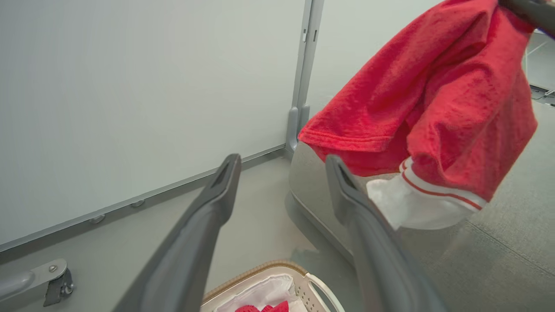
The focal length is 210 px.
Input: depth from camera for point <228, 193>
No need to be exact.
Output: 8 cm
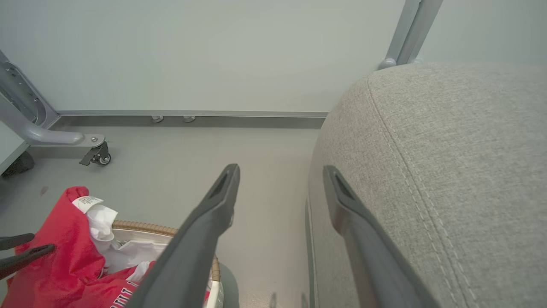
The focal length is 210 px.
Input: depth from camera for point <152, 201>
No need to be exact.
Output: 50 cm
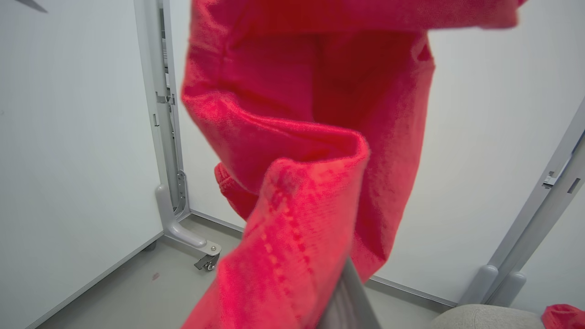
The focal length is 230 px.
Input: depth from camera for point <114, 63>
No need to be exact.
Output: 48 cm
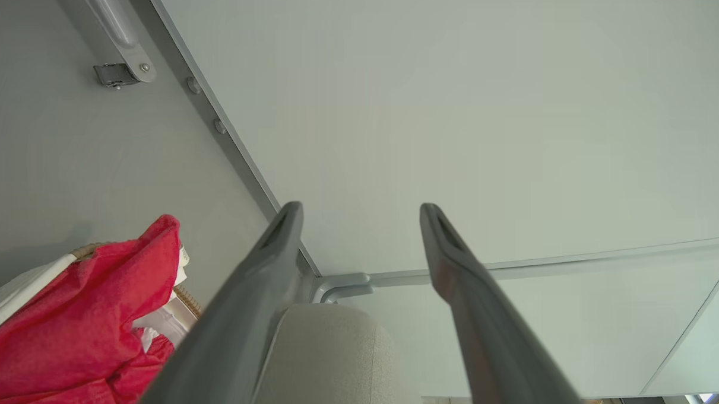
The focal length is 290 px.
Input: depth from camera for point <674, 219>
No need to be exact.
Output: 65 cm
